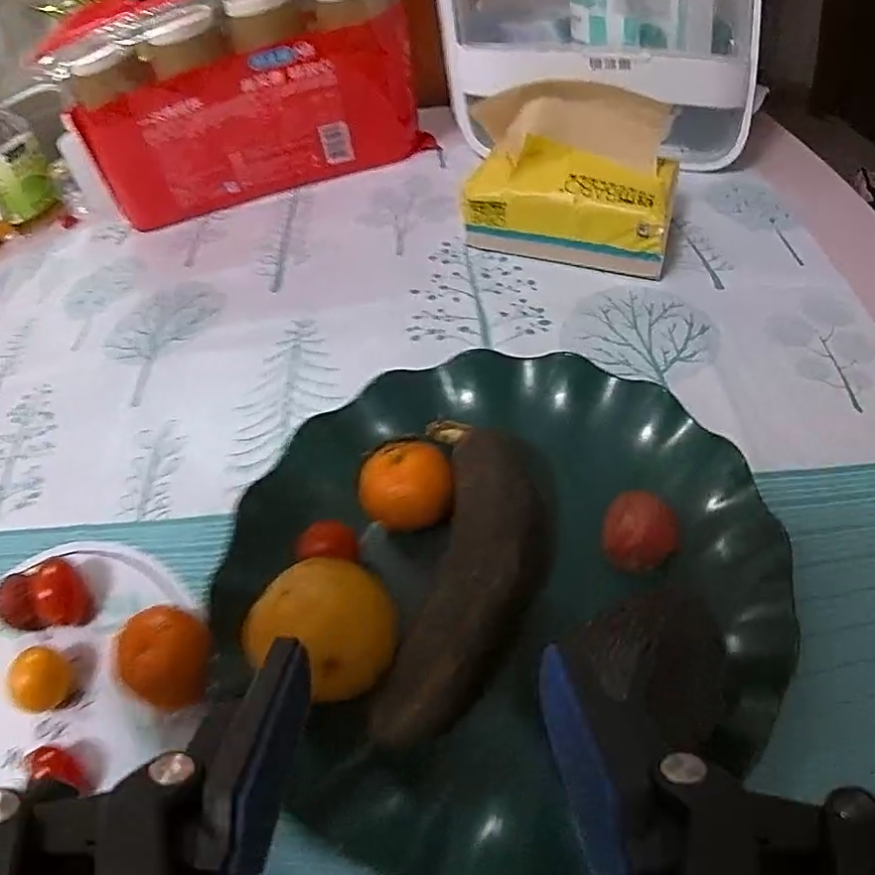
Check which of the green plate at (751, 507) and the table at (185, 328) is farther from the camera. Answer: Farther: the table
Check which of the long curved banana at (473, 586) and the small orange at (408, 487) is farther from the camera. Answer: Farther: the small orange
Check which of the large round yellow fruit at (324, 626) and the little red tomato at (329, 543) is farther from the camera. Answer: Farther: the little red tomato
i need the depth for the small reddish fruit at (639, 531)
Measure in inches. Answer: I'd estimate 8.9 inches.
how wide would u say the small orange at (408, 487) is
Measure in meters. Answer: About 0.041 meters.
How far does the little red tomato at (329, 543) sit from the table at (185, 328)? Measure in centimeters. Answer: I get 23.7 centimeters.
